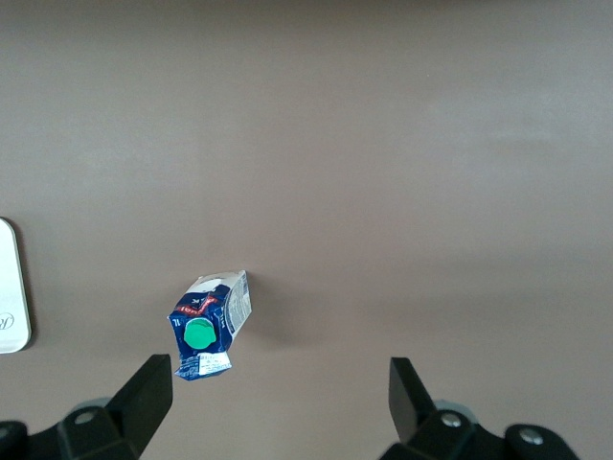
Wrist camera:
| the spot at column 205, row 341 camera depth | 40.2cm |
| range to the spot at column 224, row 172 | 57.3cm |
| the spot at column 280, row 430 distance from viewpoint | 62.5cm |
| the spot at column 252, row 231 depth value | 58.5cm |
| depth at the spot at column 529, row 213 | 58.9cm |
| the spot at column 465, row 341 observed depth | 61.1cm |
